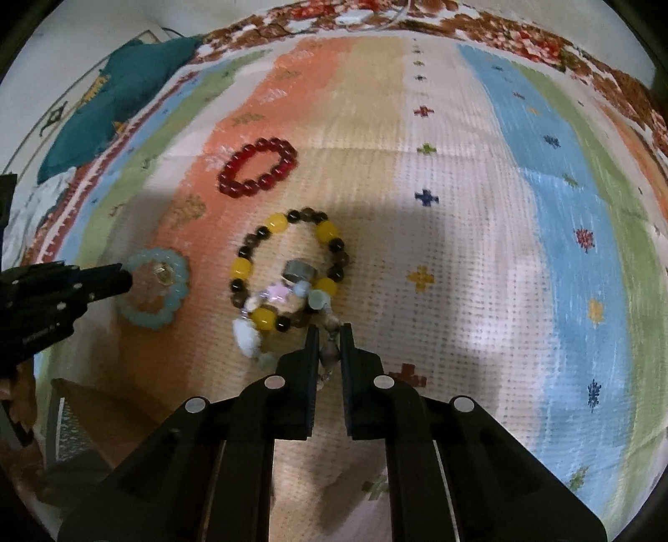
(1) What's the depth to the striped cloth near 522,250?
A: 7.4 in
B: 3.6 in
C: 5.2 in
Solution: C: 5.2 in
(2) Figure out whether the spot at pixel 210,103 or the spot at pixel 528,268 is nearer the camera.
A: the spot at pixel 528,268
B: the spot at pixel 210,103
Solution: A: the spot at pixel 528,268
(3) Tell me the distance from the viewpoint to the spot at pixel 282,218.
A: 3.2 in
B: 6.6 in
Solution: B: 6.6 in
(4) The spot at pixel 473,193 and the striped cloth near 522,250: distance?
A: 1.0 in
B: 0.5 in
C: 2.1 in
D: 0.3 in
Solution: C: 2.1 in
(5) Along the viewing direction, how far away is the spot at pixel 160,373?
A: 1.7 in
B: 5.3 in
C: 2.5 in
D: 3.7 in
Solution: B: 5.3 in
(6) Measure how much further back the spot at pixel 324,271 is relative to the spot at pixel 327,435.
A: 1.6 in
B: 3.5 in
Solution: A: 1.6 in
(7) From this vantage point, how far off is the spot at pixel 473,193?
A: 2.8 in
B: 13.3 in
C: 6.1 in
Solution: C: 6.1 in
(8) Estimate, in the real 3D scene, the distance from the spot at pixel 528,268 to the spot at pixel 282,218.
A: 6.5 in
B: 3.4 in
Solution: A: 6.5 in
